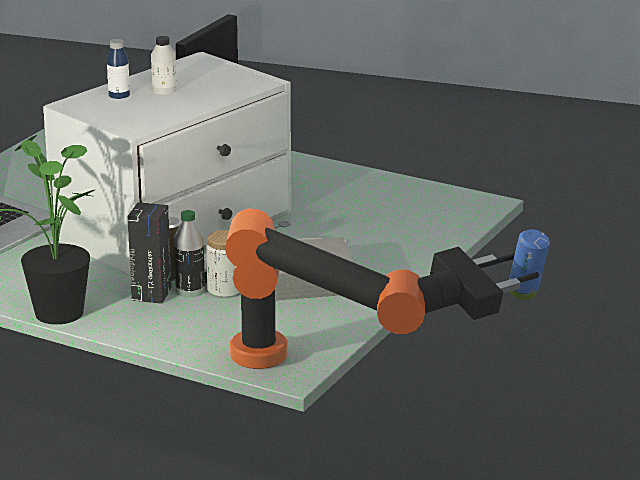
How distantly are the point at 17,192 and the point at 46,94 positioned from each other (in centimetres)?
292.4

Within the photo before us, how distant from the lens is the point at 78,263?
4054 mm

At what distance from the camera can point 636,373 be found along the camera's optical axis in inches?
219.59

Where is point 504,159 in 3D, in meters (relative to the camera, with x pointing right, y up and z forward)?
(0.660, 0.288, 6.980)

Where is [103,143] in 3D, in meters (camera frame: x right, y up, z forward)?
(-0.467, 0.208, 4.212)

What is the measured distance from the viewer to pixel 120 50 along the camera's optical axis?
4328mm

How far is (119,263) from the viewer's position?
14.145ft

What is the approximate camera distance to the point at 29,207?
4590mm

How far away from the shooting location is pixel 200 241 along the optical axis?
13.631 feet

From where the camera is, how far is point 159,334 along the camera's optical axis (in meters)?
4.046

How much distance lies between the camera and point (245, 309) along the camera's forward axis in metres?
3.891

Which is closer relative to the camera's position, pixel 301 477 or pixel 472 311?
pixel 472 311

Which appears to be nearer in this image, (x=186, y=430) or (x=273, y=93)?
(x=273, y=93)

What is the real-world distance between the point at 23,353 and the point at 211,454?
2.632ft

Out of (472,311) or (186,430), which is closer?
(472,311)

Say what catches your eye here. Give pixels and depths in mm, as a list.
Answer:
- bottle [118,70]: 4336 mm

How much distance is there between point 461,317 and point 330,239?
1.649 m

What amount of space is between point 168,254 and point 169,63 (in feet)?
1.515
